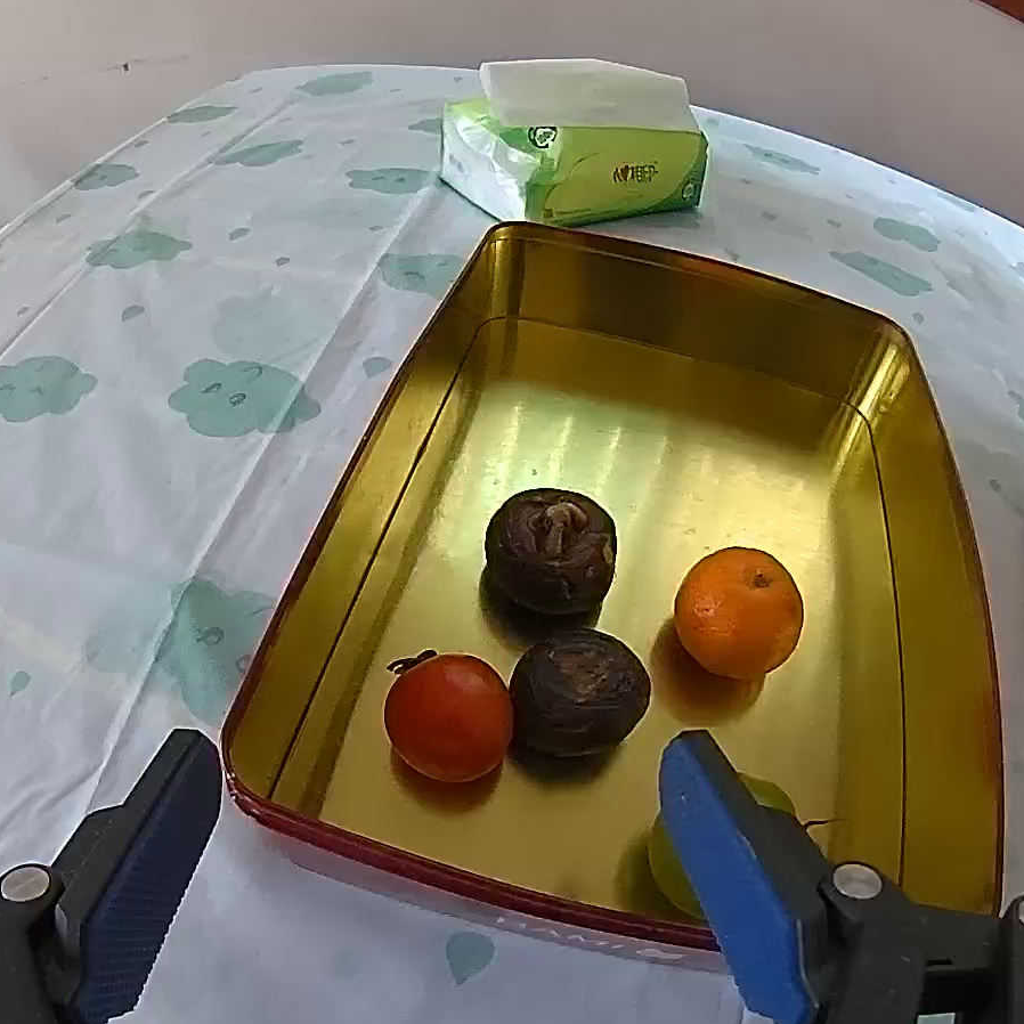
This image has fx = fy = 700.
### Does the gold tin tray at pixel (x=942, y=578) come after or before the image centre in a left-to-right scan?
after

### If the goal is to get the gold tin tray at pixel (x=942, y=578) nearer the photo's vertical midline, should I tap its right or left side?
right

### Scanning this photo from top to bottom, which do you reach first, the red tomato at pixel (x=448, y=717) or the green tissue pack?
the green tissue pack

